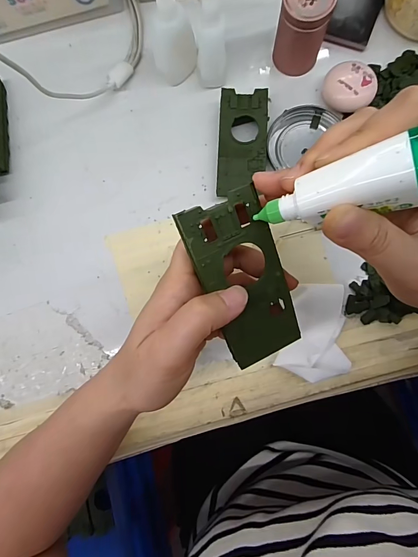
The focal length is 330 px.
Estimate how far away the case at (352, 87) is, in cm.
31.8
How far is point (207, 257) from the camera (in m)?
0.189
